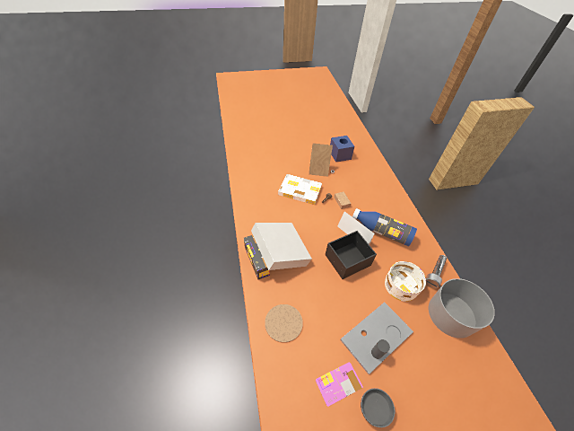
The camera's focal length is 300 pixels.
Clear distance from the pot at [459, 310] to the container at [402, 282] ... 2.9 centimetres
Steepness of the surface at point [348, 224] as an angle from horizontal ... 73°
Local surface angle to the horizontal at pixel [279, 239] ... 26°
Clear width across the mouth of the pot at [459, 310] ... 11.3 centimetres
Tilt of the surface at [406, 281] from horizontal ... 0°
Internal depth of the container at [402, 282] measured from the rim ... 4.6 centimetres
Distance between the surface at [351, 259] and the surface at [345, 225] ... 10.6 centimetres
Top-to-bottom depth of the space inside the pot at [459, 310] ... 7.1 centimetres
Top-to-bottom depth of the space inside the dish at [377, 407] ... 1.5 centimetres
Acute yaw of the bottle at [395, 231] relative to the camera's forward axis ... 64°
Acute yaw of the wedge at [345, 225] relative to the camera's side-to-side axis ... 47°
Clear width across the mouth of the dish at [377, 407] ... 6.2 centimetres
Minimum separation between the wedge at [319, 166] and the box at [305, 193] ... 4.4 centimetres
